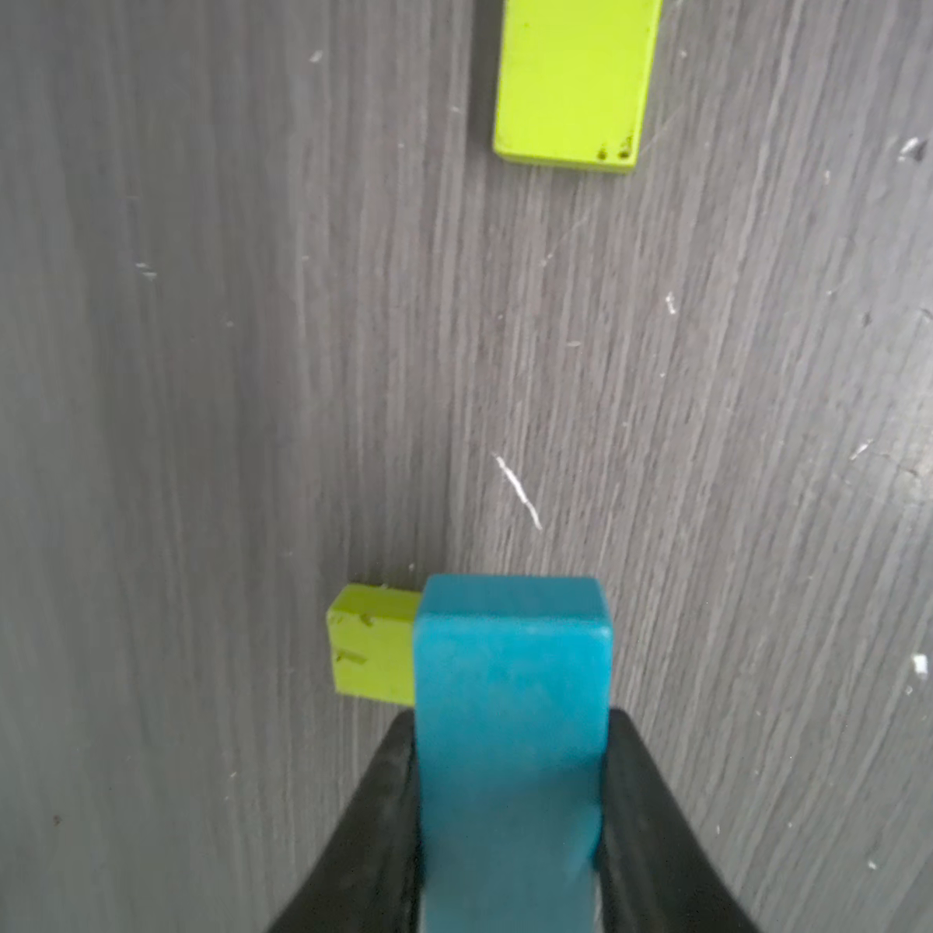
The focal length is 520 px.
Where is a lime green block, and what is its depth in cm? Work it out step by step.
Position in the image: (578, 47)
Edge pixels: (499, 74), (647, 86)
Size in pixels = √((647 − 499)² + (86 − 74)²) = 148 px
Actual size ≈ 2.9 cm
Distance from the camera = focal length × actual size / size in pixels = 520 × 2.9 / 148 = 10.2 cm
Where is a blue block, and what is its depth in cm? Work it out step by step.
Position in the image: (511, 636)
Edge pixels: (418, 754), (602, 754)
Size in pixels = 602 − 418 = 184 px
Actual size ≈ 2.6 cm
Distance from the camera = focal length × actual size / size in pixels = 520 × 2.6 / 184 = 7.3 cm
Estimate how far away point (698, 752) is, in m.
0.16
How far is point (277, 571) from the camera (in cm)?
17.3
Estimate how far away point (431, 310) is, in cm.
13.5
